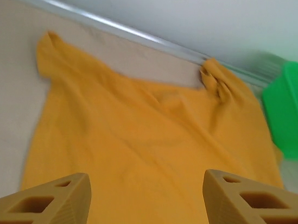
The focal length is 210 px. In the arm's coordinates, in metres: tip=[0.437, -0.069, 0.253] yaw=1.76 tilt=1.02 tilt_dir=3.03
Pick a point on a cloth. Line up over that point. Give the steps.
Cloth: at (145, 131)
Spot straight below the gripper: (66, 203)
Gap right in the picture ≈ 0.111 m
Gap up in the picture ≈ 0.117 m
Picture right, in the arm's axes = (cos(yaw), sin(yaw)) = (cos(1.76), sin(1.76)) = (-0.188, 0.982)
Picture up, in the arm's axes = (-sin(yaw), cos(yaw)) = (-0.982, -0.188)
Move = gap right × picture right + gap up × picture up = 0.111 × (-0.188, 0.982) + 0.117 × (-0.982, -0.188) = (-0.136, 0.087) m
Target = tip + move = (0.437, -0.069) + (-0.136, 0.087) = (0.301, 0.018) m
Length of the move = √((-0.136)² + 0.087²) = 0.161 m
Already lined up (within 0.02 m)? 0.161 ≥ 0.02, so no
